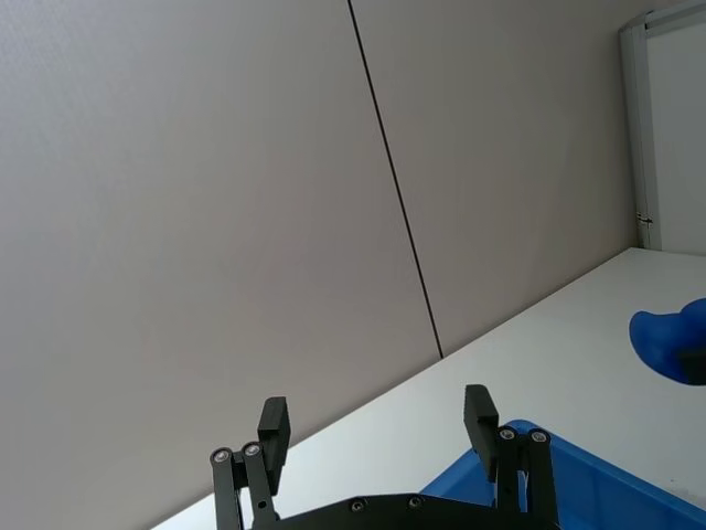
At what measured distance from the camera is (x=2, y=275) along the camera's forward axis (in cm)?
38.4

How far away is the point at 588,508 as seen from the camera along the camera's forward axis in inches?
12.43

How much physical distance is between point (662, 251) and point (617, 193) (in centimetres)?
12.0

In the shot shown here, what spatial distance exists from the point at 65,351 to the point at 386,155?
40.2 cm

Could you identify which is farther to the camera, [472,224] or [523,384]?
[472,224]

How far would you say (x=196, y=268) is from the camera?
17.96 inches

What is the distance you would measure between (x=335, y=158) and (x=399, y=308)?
0.210 meters

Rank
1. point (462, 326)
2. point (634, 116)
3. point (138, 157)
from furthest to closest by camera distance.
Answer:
point (634, 116), point (462, 326), point (138, 157)

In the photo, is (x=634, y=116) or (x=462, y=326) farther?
(x=634, y=116)

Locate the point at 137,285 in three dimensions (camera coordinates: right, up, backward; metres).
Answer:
(-0.218, -0.027, -0.433)

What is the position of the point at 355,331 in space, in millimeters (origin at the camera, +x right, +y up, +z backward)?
(1, -92, -549)

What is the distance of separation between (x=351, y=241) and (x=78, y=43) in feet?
1.084

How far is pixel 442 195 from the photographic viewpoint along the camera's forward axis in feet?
1.897

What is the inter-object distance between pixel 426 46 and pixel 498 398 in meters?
0.431

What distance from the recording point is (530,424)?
0.353m

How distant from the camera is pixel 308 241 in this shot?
0.505 meters

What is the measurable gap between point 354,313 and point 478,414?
38.3 centimetres

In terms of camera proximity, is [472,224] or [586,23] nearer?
[472,224]

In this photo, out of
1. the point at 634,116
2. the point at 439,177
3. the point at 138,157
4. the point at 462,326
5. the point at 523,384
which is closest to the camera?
the point at 138,157

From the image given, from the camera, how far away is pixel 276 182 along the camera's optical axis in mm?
480

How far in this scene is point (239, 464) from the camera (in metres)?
0.156

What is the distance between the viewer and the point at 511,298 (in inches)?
25.96

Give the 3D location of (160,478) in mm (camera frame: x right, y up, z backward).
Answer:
(-211, -239, -468)
